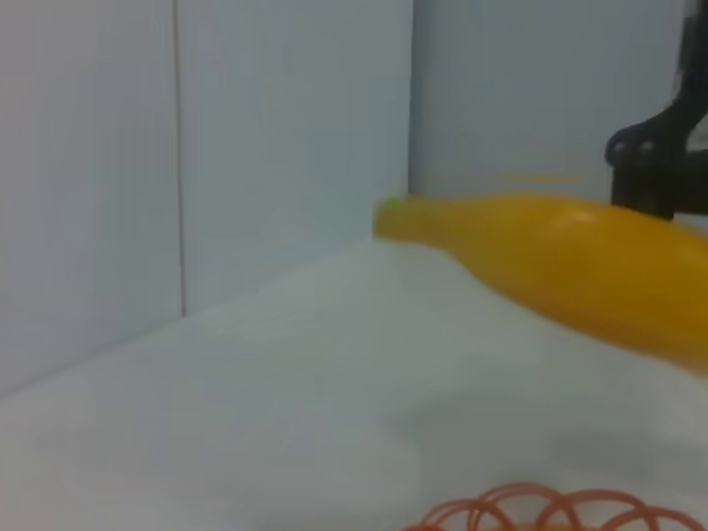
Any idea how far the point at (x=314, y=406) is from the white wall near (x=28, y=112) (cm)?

I'd say 25.5 centimetres.

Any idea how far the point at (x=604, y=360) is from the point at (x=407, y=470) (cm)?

I'd say 23.4 centimetres.

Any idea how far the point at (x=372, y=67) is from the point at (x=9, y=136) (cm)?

I'd say 47.0 centimetres.

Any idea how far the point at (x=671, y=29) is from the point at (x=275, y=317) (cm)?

I'd say 46.1 centimetres.

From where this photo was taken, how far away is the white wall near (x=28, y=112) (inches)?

The white wall near (x=28, y=112) sits about 24.9 inches away.

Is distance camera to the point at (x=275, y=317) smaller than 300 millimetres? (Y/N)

N

